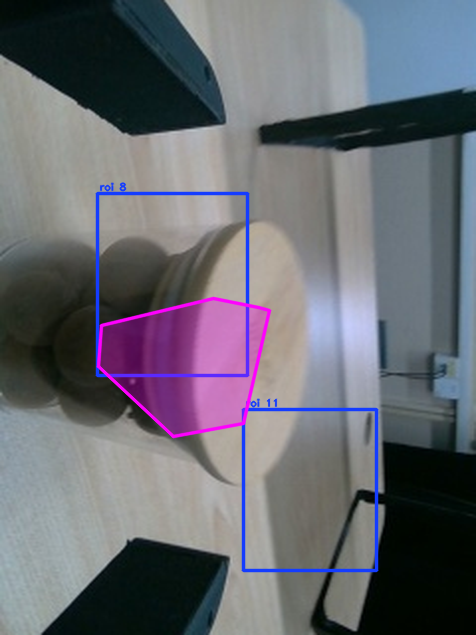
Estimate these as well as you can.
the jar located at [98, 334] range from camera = 10.2 centimetres.
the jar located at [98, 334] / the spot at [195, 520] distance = 17.8 centimetres.
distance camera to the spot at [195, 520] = 24.4 centimetres.
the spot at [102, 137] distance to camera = 17.6 centimetres.
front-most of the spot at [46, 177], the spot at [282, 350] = The spot at [282, 350].
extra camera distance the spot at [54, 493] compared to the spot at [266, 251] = 4.8 centimetres.
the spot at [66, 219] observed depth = 16.3 centimetres.
